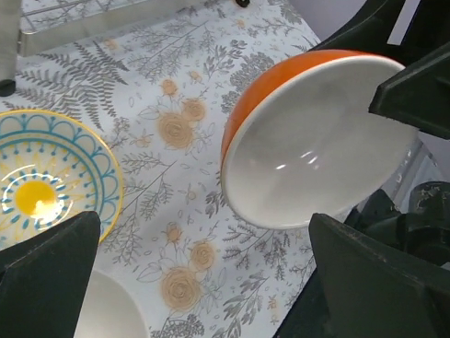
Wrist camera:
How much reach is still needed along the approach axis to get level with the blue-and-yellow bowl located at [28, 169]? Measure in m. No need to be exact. 0.12 meters
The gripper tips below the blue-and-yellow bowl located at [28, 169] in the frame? yes
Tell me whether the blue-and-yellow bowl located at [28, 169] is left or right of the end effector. left
